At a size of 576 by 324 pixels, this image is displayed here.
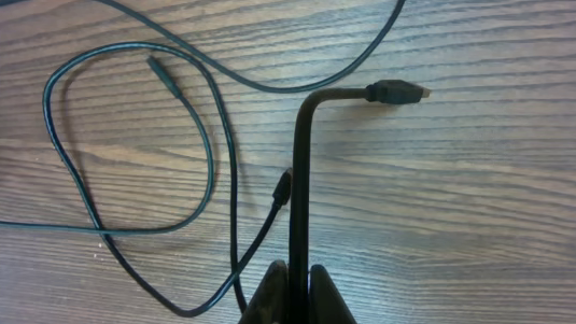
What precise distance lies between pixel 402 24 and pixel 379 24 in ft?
0.050

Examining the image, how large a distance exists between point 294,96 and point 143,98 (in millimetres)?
117

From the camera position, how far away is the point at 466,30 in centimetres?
22.7

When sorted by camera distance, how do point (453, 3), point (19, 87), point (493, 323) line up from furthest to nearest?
point (19, 87), point (493, 323), point (453, 3)

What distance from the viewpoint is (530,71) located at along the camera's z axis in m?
0.224

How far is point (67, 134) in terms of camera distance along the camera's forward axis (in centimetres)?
28.7

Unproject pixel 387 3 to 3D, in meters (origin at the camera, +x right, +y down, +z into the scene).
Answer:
(0.068, -0.108, 0.232)

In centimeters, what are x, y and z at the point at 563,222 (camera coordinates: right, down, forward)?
(19.4, 4.3, 23.6)

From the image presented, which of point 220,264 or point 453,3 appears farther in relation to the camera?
point 220,264

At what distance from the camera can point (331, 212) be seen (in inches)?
10.31

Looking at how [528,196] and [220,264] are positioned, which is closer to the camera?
[528,196]

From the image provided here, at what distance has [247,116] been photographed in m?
0.261

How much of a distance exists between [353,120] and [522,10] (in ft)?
0.433

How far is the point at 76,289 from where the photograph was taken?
309 mm

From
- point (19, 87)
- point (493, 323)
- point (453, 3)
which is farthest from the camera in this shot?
point (19, 87)

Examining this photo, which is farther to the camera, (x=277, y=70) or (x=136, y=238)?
(x=136, y=238)

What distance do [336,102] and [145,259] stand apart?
0.656 feet

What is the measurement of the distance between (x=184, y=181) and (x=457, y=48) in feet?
0.725

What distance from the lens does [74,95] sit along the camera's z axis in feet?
0.920

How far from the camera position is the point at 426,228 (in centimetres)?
25.2

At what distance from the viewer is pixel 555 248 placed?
239mm

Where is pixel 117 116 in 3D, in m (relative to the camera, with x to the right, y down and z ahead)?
(-0.132, -0.035, 0.277)

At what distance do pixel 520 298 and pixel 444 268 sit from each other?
6.0 cm
